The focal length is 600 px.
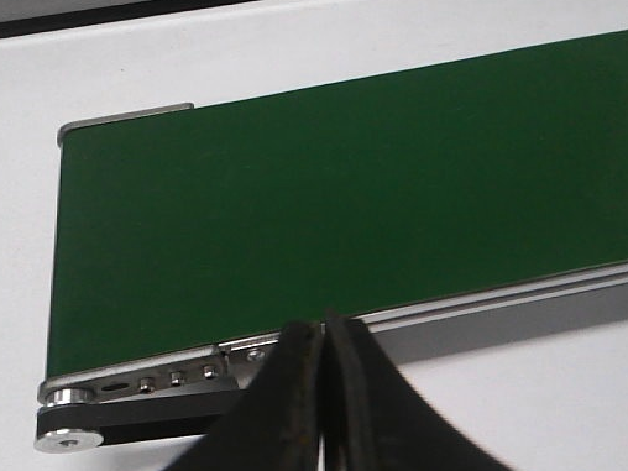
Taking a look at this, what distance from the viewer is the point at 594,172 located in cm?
31.3

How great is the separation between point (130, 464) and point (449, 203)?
0.212 m

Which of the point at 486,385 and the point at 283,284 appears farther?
the point at 486,385

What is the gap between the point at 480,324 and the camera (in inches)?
13.63

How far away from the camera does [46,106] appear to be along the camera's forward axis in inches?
18.30

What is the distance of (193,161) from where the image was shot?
13.23 inches

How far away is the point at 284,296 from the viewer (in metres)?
0.287

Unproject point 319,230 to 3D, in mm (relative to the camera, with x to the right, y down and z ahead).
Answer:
(3, -3, 306)

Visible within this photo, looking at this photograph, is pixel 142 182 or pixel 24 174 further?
pixel 24 174

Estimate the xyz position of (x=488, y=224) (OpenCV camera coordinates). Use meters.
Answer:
(0.087, -0.006, 0.300)

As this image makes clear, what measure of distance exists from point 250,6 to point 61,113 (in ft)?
0.590

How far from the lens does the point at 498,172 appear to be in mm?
317

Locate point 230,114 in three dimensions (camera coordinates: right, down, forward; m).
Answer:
(-0.049, -0.071, 0.353)

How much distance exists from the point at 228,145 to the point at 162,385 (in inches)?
5.33

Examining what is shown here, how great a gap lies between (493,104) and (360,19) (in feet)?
0.646

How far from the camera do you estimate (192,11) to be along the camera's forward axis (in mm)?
517

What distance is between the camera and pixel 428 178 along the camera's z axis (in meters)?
0.319

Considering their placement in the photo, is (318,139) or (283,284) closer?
(283,284)

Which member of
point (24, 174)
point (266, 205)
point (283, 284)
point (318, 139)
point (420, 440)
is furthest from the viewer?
point (24, 174)

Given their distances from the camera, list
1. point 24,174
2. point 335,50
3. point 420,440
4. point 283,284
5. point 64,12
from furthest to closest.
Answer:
point 64,12 → point 335,50 → point 24,174 → point 283,284 → point 420,440

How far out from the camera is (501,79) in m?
0.353

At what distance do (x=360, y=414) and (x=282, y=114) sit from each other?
285mm

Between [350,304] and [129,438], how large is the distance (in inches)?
4.60
